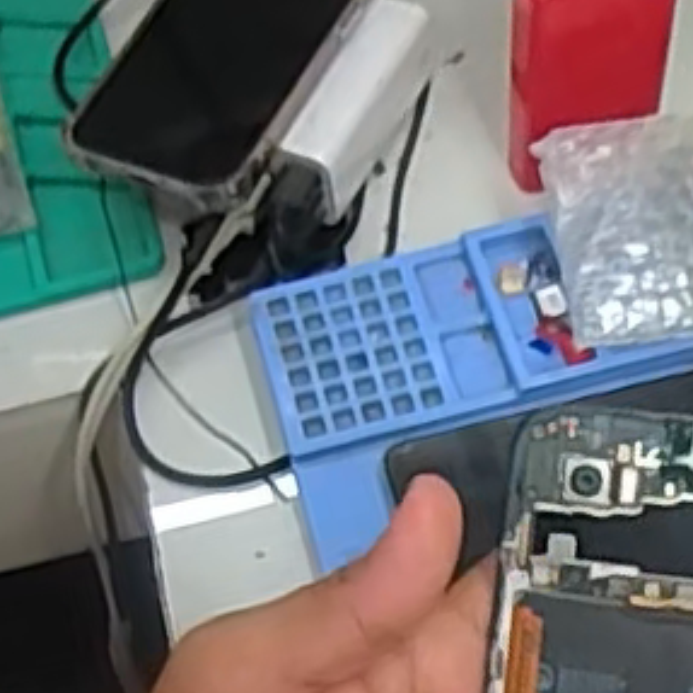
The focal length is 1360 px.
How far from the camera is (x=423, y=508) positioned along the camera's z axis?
0.291m

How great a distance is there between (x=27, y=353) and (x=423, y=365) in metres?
0.150

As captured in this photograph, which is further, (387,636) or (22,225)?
(22,225)

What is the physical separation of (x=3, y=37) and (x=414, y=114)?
185mm

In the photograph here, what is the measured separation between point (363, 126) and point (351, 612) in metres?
0.281

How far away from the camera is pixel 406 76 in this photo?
0.543 meters

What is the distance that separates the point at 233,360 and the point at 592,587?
0.221 metres

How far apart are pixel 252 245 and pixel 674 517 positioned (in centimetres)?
25.4

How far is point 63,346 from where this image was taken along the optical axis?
1.676 ft

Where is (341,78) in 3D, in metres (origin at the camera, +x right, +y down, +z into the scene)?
(-0.002, -0.101, 0.522)

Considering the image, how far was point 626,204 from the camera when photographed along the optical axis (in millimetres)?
454

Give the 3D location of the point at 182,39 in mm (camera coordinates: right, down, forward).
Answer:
(-68, -127, 576)

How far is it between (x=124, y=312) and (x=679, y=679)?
0.924 ft

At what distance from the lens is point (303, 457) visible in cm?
46.2

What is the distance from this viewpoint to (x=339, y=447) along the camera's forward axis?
18.18 inches

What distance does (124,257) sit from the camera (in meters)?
0.522

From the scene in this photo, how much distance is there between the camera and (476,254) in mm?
499

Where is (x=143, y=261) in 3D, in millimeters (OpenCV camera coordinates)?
(-77, -32, 522)

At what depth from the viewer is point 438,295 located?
493 millimetres
